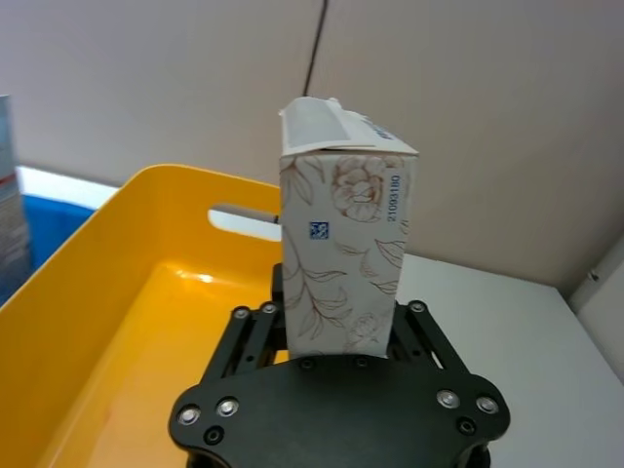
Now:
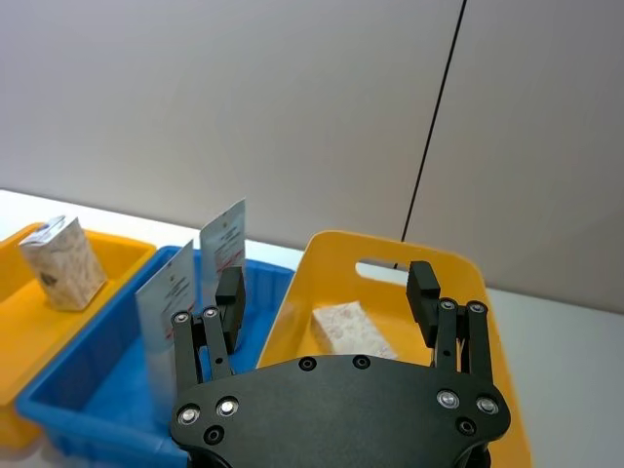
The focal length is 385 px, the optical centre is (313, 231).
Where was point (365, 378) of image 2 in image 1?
on the gripper
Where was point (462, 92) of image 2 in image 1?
out of view
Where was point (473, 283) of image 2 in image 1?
hidden
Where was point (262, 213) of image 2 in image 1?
[106, 147]
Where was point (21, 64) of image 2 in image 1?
out of view
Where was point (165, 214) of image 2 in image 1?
out of view
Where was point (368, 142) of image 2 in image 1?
[238, 57]
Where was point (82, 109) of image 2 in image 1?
out of view
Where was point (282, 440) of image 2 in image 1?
on the gripper
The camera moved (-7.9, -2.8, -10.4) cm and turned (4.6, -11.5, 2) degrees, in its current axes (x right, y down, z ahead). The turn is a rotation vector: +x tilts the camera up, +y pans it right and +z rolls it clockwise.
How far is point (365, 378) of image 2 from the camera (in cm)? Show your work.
Match in image 1: it moves with the camera, so can't triangulate
Estimated depth ≈ 11.2 cm
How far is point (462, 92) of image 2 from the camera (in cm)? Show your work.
Match in image 1: out of view, so can't triangulate
Estimated depth ≈ 48.2 cm
